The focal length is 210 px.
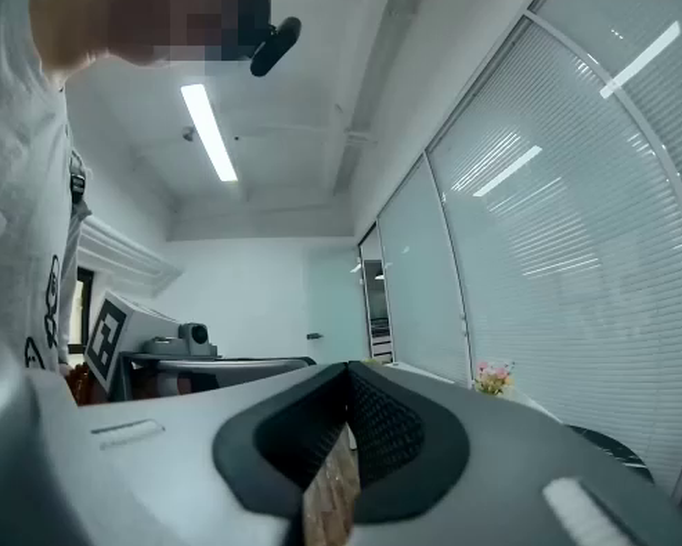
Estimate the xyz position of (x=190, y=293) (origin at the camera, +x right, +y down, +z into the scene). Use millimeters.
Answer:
(-2262, 326, 2793)

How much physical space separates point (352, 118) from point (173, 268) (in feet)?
10.249

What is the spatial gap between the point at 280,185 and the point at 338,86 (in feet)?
6.362

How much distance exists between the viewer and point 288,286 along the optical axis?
10.027 feet

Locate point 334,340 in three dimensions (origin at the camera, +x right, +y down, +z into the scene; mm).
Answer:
(-106, 986, 2973)

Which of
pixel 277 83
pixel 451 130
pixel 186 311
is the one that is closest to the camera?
pixel 451 130

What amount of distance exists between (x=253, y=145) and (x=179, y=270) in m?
2.103

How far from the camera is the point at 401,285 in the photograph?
189.6 centimetres

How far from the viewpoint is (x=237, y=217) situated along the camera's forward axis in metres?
3.180

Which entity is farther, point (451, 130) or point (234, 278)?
point (234, 278)

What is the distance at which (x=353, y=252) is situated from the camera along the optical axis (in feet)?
10.942

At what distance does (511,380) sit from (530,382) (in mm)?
368

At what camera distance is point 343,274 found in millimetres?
3220

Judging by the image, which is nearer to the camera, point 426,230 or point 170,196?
point 426,230

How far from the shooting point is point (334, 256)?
3.270 m

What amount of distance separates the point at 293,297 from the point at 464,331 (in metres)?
2.394

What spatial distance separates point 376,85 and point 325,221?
212.0cm

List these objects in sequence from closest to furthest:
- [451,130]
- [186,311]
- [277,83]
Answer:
[451,130] → [277,83] → [186,311]

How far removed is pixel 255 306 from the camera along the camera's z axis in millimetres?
2920

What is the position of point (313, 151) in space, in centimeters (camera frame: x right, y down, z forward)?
(-41.0, -172.4, 270.1)

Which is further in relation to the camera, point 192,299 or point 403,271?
point 192,299

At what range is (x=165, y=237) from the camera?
2.850m

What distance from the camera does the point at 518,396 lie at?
1.635 ft
